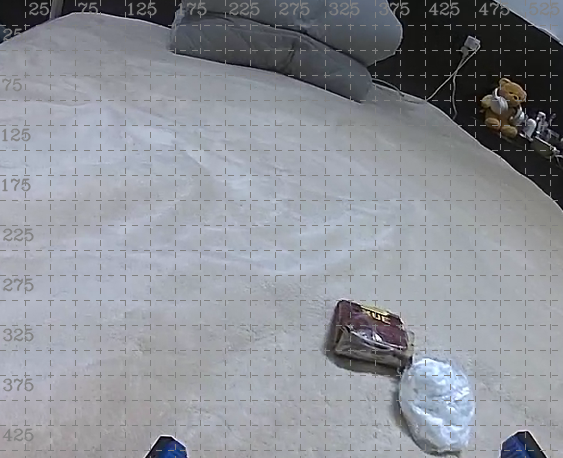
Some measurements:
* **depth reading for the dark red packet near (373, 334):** 30.9 centimetres
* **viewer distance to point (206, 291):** 32.9 centimetres
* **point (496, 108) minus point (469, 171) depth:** 89.2 centimetres
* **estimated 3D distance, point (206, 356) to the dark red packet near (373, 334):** 11.2 centimetres
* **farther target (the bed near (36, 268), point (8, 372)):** the bed near (36, 268)
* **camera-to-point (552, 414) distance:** 32.3 centimetres
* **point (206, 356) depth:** 27.6 centimetres
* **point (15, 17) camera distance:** 148.5 centimetres
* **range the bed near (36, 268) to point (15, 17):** 170.1 centimetres
